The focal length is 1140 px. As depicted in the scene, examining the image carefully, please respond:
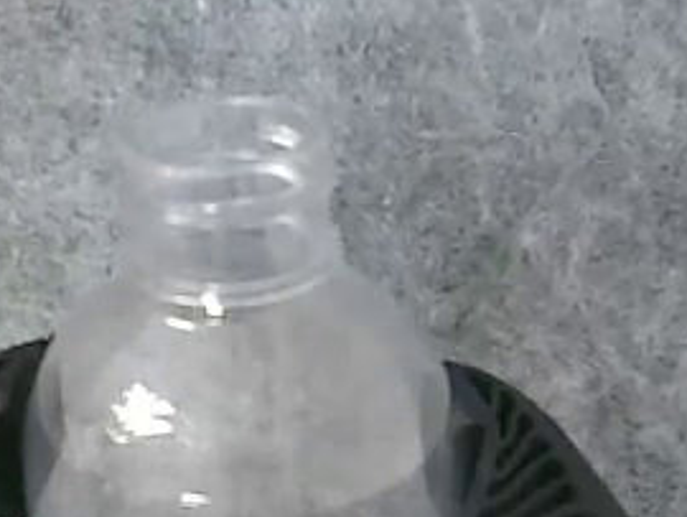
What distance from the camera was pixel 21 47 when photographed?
18.8 cm

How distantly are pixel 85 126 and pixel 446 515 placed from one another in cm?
9.6

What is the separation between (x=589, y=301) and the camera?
0.201 meters

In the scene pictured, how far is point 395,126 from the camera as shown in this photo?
0.650 feet

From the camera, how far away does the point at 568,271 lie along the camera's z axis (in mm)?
201

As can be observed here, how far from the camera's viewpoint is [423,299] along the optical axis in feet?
0.643

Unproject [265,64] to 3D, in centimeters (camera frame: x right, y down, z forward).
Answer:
(-1.3, -3.3, 19.5)

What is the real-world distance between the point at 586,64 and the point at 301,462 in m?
0.108

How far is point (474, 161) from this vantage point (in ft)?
0.656

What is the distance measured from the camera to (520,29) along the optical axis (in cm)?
20.4

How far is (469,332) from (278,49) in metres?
0.058

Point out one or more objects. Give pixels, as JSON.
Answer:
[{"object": "clear bottle", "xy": [230, 436]}]

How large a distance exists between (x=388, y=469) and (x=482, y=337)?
0.237 feet

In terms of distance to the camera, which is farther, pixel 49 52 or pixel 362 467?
pixel 49 52

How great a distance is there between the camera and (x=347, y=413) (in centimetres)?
13.0

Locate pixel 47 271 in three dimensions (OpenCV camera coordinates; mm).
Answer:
(-48, 2, 185)

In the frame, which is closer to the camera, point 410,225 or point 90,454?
point 90,454
